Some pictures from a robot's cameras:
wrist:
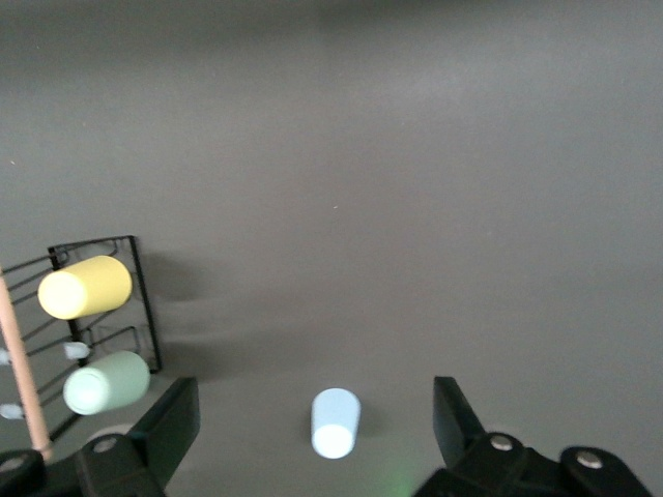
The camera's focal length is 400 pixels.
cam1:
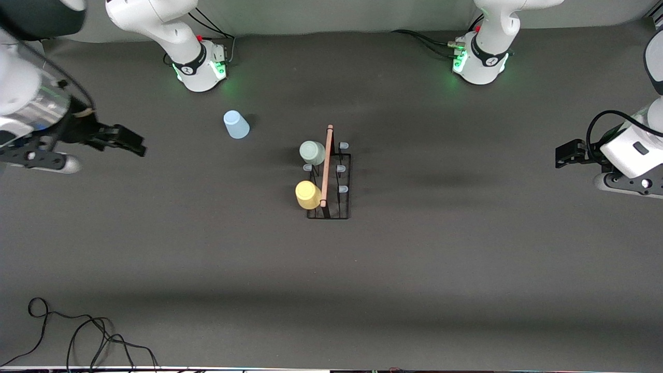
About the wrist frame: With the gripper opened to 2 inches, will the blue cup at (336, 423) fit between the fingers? Nope
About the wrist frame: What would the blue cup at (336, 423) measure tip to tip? 4.1 inches
